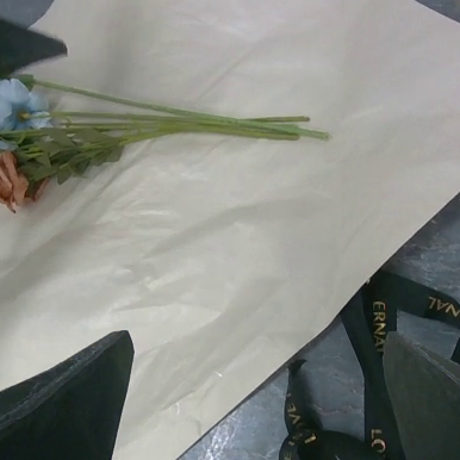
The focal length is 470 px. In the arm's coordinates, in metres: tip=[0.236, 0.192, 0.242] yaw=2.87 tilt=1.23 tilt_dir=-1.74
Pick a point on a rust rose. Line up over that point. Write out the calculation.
Rust rose: at (6, 186)
Going straight down, the gripper lands at: (337, 404)
Offset right in the image ≈ -0.302 m
Offset up in the image ≈ 0.208 m
Image right, in the arm's axes = (cos(yaw), sin(yaw)) = (cos(2.87), sin(2.87)) = (-0.963, 0.268)
Image up, in the arm's axes = (-sin(yaw), cos(yaw)) = (-0.268, -0.963)
Move = offset right × image right + offset up × image up = -0.302 × (-0.963, 0.268) + 0.208 × (-0.268, -0.963) = (0.235, -0.281) m
Target = tip + move = (0.236, 0.192) + (0.235, -0.281) = (0.471, -0.089) m
Distance to move = √(0.235² + (-0.281)²) = 0.366 m
Already lined up (within 0.02 m)? 0.366 ≥ 0.02, so no
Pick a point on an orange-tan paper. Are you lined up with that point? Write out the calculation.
Orange-tan paper: at (218, 247)
Going straight down, the gripper lands at: (337, 404)
Offset right in the image ≈ -0.098 m
Offset up in the image ≈ 0.140 m
Image right, in the arm's axes = (cos(yaw), sin(yaw)) = (cos(2.87), sin(2.87)) = (-0.963, 0.268)
Image up, in the arm's axes = (-sin(yaw), cos(yaw)) = (-0.268, -0.963)
Move = offset right × image right + offset up × image up = -0.098 × (-0.963, 0.268) + 0.140 × (-0.268, -0.963) = (0.057, -0.161) m
Target = tip + move = (0.236, 0.192) + (0.057, -0.161) = (0.293, 0.031) m
Distance to move = √(0.057² + (-0.161)²) = 0.171 m
Lined up (within 0.02 m)? 0.171 ≥ 0.02, so no
